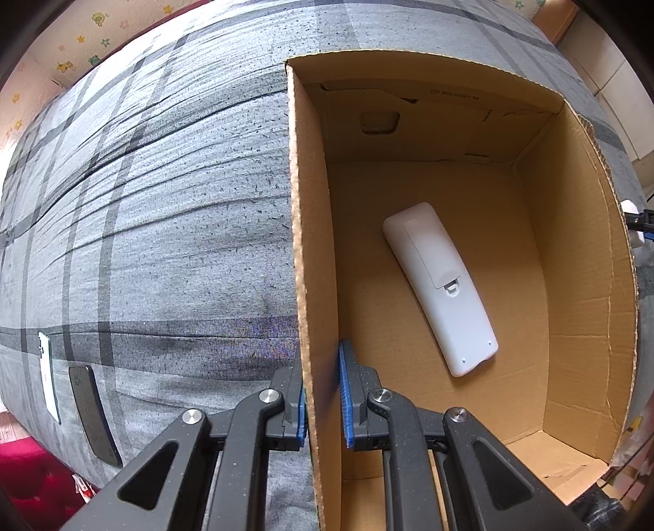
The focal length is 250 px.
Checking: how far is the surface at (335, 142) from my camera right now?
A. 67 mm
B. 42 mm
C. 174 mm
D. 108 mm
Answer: C.
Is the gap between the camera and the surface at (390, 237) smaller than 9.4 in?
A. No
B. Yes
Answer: B.
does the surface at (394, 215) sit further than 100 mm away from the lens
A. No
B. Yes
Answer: B.
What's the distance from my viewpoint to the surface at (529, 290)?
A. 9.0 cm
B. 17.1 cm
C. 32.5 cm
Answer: B.
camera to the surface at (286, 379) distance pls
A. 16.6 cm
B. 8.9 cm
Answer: B.
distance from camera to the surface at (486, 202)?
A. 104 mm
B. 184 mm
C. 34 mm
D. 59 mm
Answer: B.
